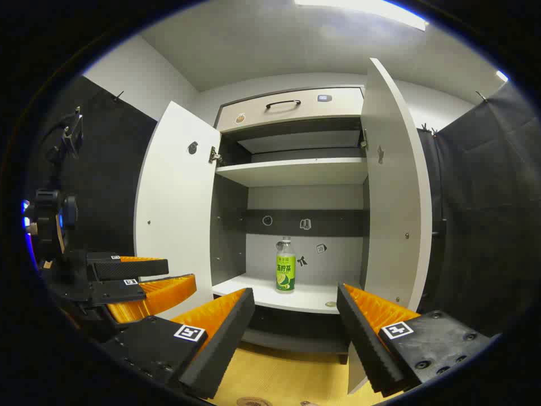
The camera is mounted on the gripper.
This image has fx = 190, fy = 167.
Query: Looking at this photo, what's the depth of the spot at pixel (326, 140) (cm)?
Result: 62.1 centimeters
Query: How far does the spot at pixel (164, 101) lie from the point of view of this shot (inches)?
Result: 56.1 inches
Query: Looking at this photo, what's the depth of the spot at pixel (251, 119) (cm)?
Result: 53.7 centimeters
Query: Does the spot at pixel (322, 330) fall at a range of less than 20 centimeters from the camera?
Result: no
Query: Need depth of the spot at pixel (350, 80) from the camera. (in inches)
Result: 49.8 inches
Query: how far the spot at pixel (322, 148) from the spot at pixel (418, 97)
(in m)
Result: 1.452 meters
